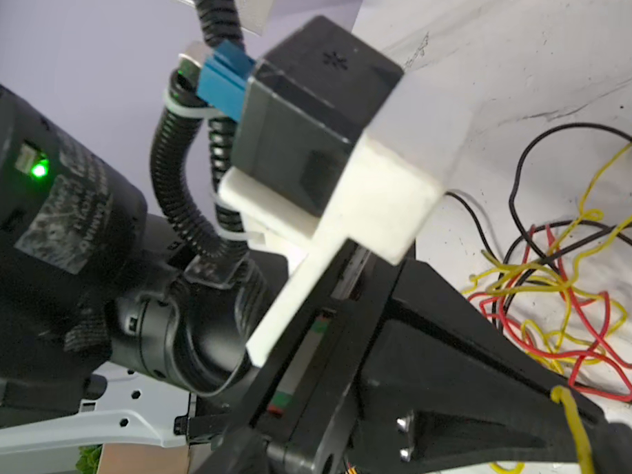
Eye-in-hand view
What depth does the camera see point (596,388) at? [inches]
~10.1 in

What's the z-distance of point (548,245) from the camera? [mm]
~301 mm

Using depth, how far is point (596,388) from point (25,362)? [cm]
~27.1 cm

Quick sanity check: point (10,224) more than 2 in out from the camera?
yes

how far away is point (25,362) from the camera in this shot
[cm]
~16.8 cm

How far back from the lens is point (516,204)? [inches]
~13.0 in

